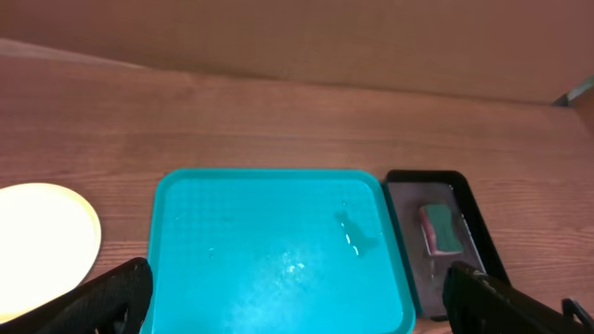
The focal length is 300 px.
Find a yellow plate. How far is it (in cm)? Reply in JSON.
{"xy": [50, 228], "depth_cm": 43.7}
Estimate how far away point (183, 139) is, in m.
0.566
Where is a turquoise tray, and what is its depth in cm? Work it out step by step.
Location: (275, 261)
Edge pixels: (148, 251), (398, 251)
Size in pixels = 398 − 148 = 250 px
True size ≈ 41.3 cm
Distance = focal length × true size ÷ size in pixels = 300 × 41.3 ÷ 250 = 49.6 cm
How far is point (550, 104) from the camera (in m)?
0.900
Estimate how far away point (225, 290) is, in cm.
45.1
